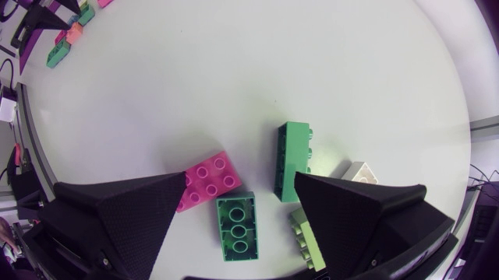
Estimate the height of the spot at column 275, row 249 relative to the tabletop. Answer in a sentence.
Its height is 0.0 centimetres.
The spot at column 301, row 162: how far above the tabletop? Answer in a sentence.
It's 3.2 centimetres up.
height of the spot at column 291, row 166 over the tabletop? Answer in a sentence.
It's 3.2 centimetres up.
